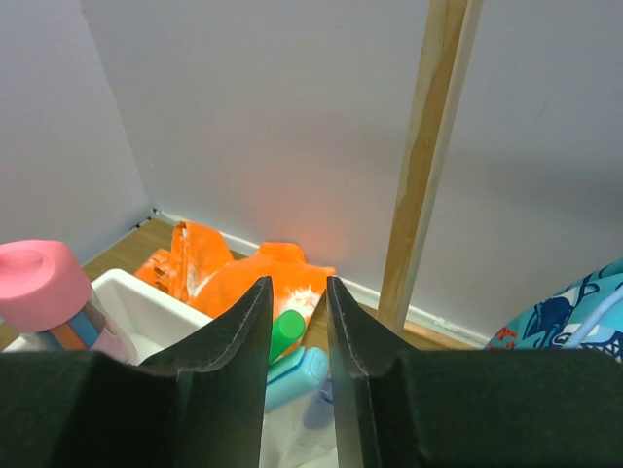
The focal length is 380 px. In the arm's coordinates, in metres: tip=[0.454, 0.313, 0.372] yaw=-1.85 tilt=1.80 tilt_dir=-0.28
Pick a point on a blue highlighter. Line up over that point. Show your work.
Blue highlighter: at (299, 372)
Spot straight below the gripper: (301, 379)
Gap right in the image ≈ -0.002 m
Gap up in the image ≈ 0.002 m
Image right, in the arm's axes = (cos(yaw), sin(yaw)) = (cos(-1.85), sin(-1.85)) = (-0.276, -0.961)
Image up, in the arm's axes = (-sin(yaw), cos(yaw)) = (0.961, -0.276)
Move = gap right · image right + gap up · image up = -0.002 · (-0.276, -0.961) + 0.002 · (0.961, -0.276) = (0.002, 0.001) m
Goal = tip + move = (0.454, 0.313) + (0.002, 0.001) = (0.456, 0.314) m
Length of the move = √(0.002² + 0.001²) = 0.002 m
Lined up to begin with (within 0.02 m)? 0.002 < 0.02, so yes
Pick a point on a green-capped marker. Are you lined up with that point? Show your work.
Green-capped marker: at (288, 327)
Spot straight below the gripper: (301, 379)
Gap right in the image ≈ -0.007 m
Gap up in the image ≈ 0.022 m
Image right, in the arm's axes = (cos(yaw), sin(yaw)) = (cos(-1.85), sin(-1.85)) = (-0.276, -0.961)
Image up, in the arm's axes = (-sin(yaw), cos(yaw)) = (0.961, -0.276)
Move = gap right · image right + gap up · image up = -0.007 · (-0.276, -0.961) + 0.022 · (0.961, -0.276) = (0.023, 0.001) m
Goal = tip + move = (0.454, 0.313) + (0.023, 0.001) = (0.477, 0.314) m
Length of the move = √(0.023² + 0.001²) = 0.023 m
Lined up (within 0.02 m)? 0.023 ≥ 0.02, so no
